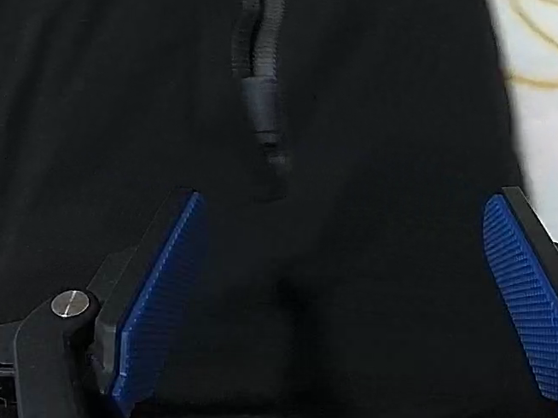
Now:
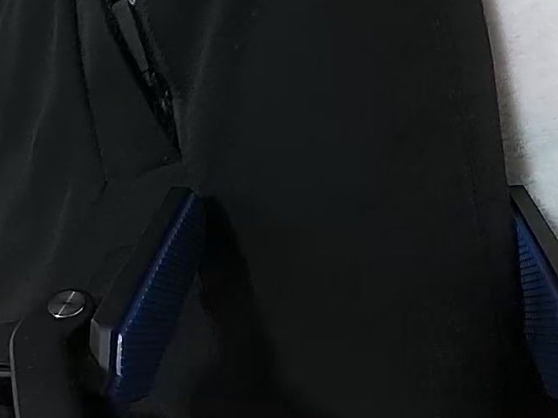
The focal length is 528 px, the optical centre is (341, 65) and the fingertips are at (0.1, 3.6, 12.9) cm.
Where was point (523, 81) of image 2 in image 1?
[533, 169]
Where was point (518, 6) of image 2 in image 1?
[533, 126]
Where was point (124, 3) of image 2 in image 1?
[261, 81]
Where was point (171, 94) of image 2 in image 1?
[289, 152]
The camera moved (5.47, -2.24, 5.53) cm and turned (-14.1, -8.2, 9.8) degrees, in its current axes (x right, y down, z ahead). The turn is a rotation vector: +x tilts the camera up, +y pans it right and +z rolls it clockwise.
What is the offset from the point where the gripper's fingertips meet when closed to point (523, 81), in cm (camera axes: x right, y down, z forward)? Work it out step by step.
In image 1: (533, 169)
Lens distortion: too large to triangulate
Estimated depth ≈ 11.0 cm
Right of the camera ≈ 4.0 cm
Down from the camera ≈ 0.3 cm
Offset = (right, down, depth) − fingertips = (4.0, 0.3, 11.0) − (0.1, 3.6, 12.9) = (3.9, -3.3, -1.9) cm
Would closing now pinch that exact spot? no
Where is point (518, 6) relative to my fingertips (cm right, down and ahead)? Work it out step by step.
In image 1: (533, 126)
Lens distortion: too large to triangulate
Estimated depth ≈ 11.2 cm
Right of the camera ≈ 3.9 cm
Down from the camera ≈ -1.3 cm
Offset = (right, down, depth) − fingertips = (3.9, -1.3, 11.2) − (0.1, 3.6, 12.9) = (3.8, -4.9, -1.7) cm
Would closing now pinch that exact spot? no
